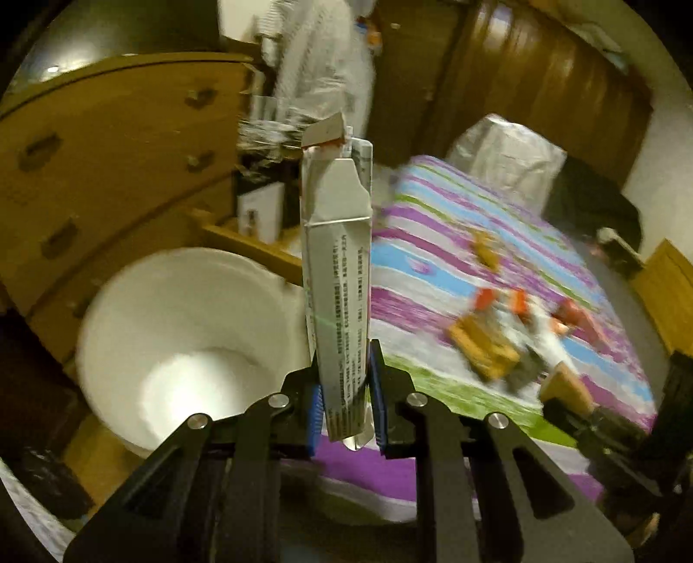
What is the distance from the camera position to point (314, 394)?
81 mm

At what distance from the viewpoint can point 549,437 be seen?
22.9cm

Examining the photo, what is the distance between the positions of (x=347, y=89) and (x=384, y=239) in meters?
1.200

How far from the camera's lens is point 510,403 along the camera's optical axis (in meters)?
0.265

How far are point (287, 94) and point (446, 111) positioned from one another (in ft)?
4.298

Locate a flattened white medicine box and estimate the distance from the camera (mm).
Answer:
(340,277), 70 mm

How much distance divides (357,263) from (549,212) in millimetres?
2031

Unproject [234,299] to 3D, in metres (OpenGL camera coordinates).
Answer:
(-0.148, -0.016, -0.321)

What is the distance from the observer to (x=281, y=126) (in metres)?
1.057

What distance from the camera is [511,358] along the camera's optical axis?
27.8cm

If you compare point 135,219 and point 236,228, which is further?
point 236,228

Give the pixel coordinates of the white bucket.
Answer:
(182, 329)

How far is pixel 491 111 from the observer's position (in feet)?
5.043

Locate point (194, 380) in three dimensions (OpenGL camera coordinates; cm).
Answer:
(-22.8, -13.9, -32.6)

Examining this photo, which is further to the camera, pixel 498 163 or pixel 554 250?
pixel 498 163

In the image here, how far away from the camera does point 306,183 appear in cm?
5.9

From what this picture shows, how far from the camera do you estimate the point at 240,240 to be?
0.350 metres

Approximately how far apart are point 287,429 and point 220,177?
86.0cm

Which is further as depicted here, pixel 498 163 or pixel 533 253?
pixel 498 163
